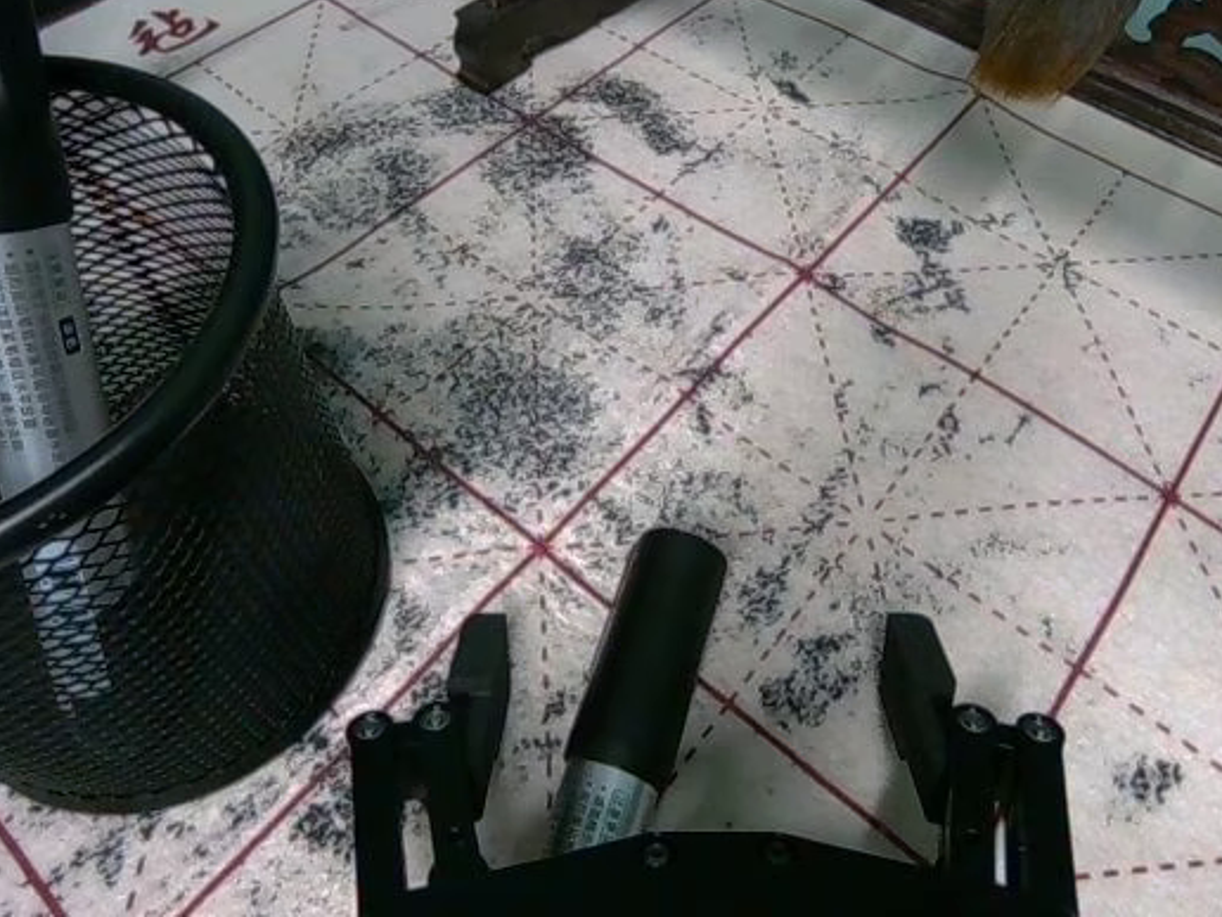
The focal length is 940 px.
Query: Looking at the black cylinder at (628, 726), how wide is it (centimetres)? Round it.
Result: Just about 2 cm.
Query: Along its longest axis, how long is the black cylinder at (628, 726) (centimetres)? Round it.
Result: It measures roughly 4 cm.
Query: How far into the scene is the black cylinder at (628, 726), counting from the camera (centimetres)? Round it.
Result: The camera is 16 cm from the black cylinder at (628, 726).
